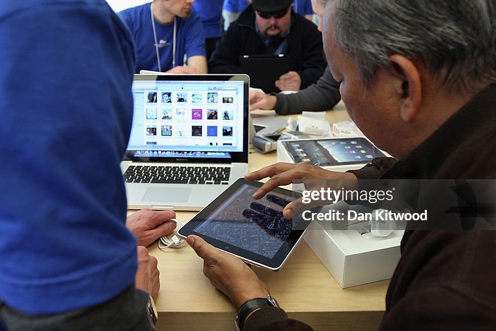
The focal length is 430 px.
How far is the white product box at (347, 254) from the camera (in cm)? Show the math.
Edge pixels: (303, 238), (401, 238)
Real size ≈ 20.5 cm
Apparent size = 401 − 303 = 98 px
Distance from the camera = focal length × real size / apparent size = 430 × 20.5 / 98 = 89.9 cm
